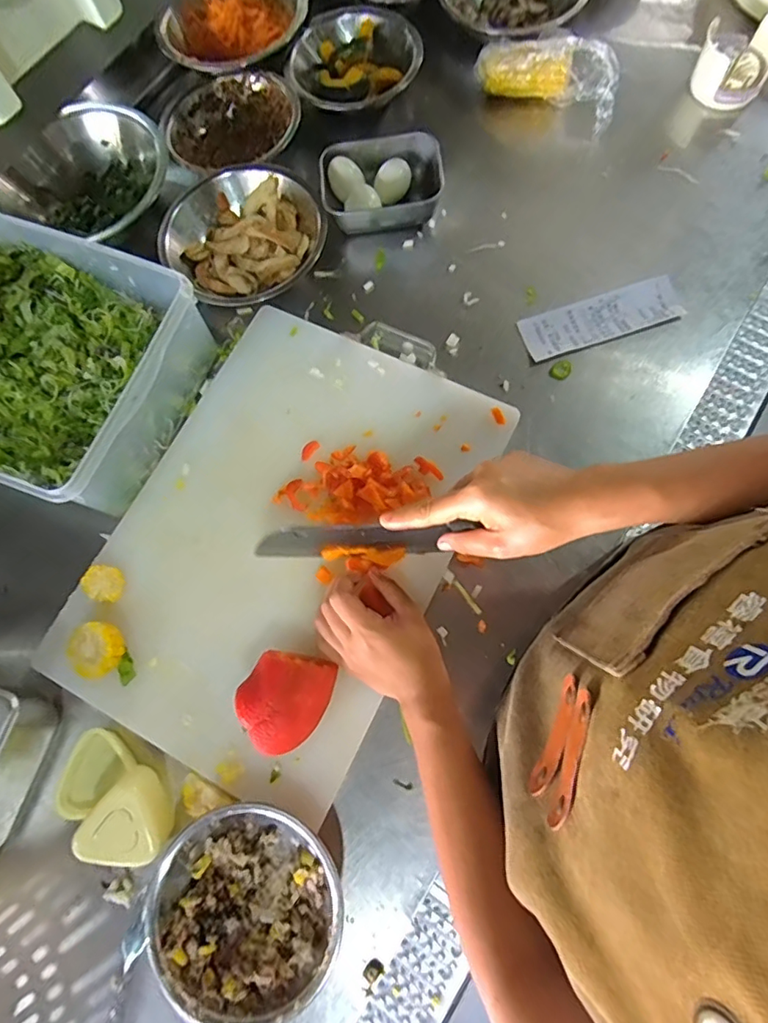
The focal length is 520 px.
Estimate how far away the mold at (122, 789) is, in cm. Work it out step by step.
Endpoints: (109, 729), (109, 867)
Physical span ≈ 12.0 cm
Span in pixels = 867 - 729 = 138 px
Depth = focal length * physical span / span in pixels = 520 * 12.0 / 138 = 45.2 cm
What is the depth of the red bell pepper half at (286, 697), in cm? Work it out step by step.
Endpoints: (279, 651), (279, 756)
Physical span ≈ 9.1 cm
Span in pixels = 756 - 651 = 105 px
Depth = focal length * physical span / span in pixels = 520 * 9.1 / 105 = 45.1 cm
